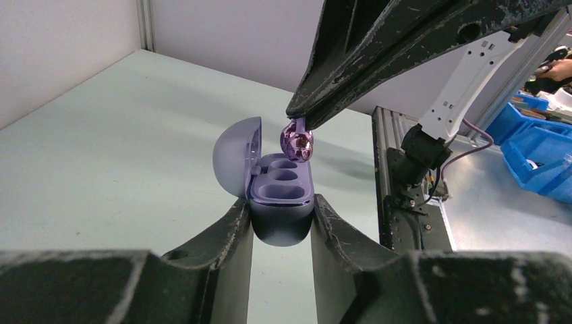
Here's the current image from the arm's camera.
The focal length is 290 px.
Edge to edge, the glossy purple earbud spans 1.5 cm.
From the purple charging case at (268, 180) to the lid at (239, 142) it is 2.3 cm.
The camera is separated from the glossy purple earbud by 13.4 cm.
